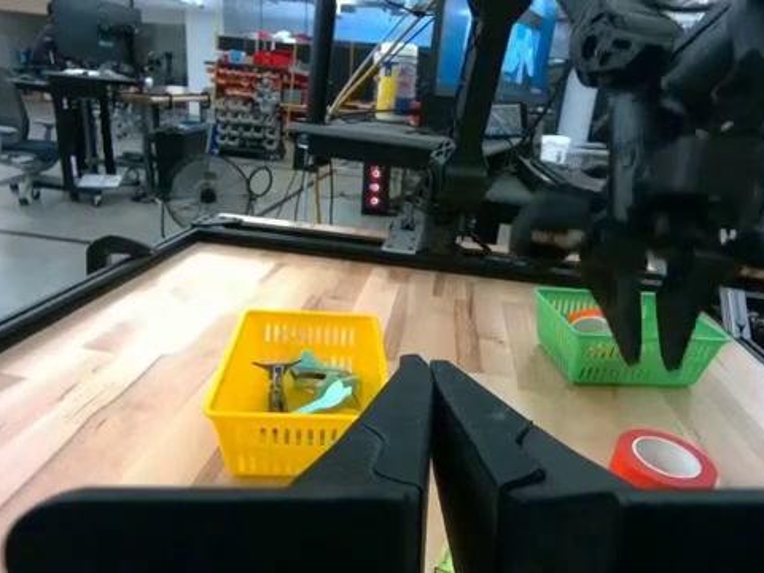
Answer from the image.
**Question:** i need the depth for the red roll at [658, 462]
Answer in millimetres.
**Answer:** about 367 millimetres

**Question:** Where does the red roll at [658, 462] lie vertically with respect to the gripper's line of approach, according to the wrist camera in millimetres?
**Answer:** 186 millimetres down

**Question:** how far forward along the gripper's pointing direction is the green basket at [584, 352] relative to the finger tips
Answer in millimetres.
**Answer:** about 338 millimetres

**Question:** What's the left-right separation from the fingertips to the red roll at [658, 462] in millimetres?
**Answer:** 188 millimetres to the right

**Question:** To get my fingers lined up with the green basket at [584, 352], which way and how far do I move sideways in millimetres?
**Answer:** 179 millimetres to the right

